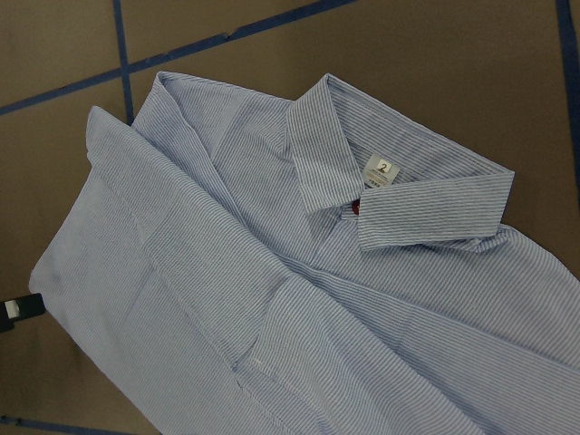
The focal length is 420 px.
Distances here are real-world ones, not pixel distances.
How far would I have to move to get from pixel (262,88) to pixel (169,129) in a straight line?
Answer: 10.5 cm
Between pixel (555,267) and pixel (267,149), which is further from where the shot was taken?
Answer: pixel (267,149)
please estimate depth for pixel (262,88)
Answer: 37.3 cm
